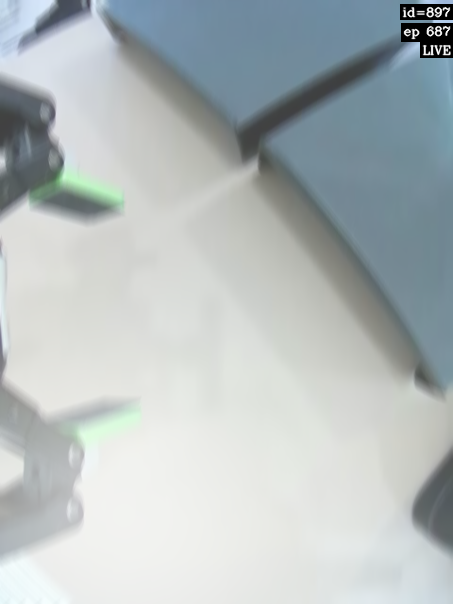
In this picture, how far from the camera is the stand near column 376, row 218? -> Approximately 200 millimeters.
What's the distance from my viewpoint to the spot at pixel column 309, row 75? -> Approximately 203 millimeters.
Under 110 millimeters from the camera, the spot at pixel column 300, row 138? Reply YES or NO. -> NO.
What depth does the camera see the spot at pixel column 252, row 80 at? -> Approximately 206 millimeters.
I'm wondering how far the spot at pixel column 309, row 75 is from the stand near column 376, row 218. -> Approximately 115 millimeters.
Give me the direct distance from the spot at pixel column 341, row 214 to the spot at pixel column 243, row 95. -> Approximately 106 millimeters.
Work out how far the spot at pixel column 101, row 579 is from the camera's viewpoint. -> Approximately 207 millimeters.
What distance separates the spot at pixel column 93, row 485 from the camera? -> Approximately 222 millimeters.
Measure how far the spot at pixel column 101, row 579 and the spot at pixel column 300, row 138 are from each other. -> Approximately 373 millimeters.
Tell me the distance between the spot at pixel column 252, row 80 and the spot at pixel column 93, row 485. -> Approximately 318 millimeters.
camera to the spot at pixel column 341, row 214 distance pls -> Approximately 201 millimeters.
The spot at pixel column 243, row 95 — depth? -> Approximately 206 millimeters.
